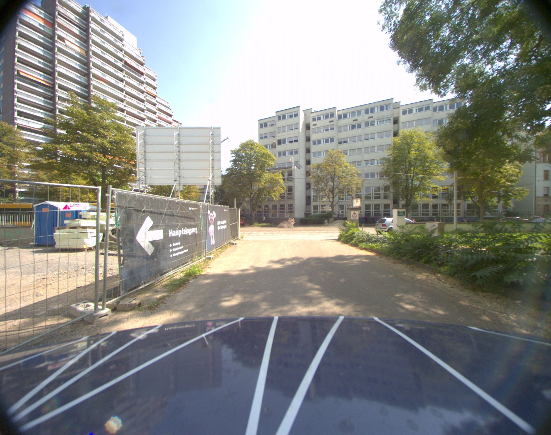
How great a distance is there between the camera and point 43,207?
86.7 inches

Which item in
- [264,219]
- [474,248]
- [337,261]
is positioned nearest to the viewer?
[474,248]

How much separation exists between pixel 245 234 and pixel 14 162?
2443 cm

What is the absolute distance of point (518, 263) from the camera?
10.3ft

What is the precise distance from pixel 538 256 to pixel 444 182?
4935 cm

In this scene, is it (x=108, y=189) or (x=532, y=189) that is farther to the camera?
(x=532, y=189)

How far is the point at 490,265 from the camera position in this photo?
10.4 feet

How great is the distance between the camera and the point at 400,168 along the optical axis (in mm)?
31843

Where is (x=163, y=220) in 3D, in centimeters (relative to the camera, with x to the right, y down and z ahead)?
(-253, 2, 432)

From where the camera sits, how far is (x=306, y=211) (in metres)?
46.7

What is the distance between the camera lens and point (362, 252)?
8120 mm

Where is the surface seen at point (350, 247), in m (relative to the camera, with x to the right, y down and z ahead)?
(3.62, 1.34, 9.47)

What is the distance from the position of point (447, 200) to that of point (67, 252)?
4919cm

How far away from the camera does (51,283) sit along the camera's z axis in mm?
5142

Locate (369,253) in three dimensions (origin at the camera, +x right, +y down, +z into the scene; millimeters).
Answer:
(3646, 1319, 7597)

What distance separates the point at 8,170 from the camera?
1667 centimetres

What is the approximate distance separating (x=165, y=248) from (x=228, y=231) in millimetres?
5279

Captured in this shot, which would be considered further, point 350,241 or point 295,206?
point 295,206

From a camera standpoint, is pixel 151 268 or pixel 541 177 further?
pixel 541 177

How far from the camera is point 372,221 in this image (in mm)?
37540

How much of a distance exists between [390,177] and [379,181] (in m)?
6.99

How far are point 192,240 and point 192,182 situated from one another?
6.71m

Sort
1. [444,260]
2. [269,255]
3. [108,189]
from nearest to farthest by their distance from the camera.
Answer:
[444,260] < [269,255] < [108,189]
